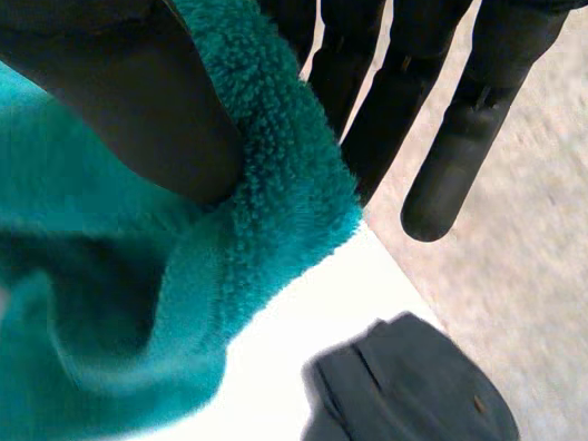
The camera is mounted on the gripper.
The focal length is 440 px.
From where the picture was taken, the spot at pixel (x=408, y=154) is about 68.5cm away.
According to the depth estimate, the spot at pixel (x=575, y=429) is 68.8cm from the camera.
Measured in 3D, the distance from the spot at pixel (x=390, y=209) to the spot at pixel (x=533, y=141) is 22.7cm.
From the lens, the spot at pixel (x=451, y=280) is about 70.9cm away.
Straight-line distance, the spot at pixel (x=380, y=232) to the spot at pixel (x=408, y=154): 13.7cm.
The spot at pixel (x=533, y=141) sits 61.0cm from the camera.
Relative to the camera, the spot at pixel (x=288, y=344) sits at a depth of 41.7cm.
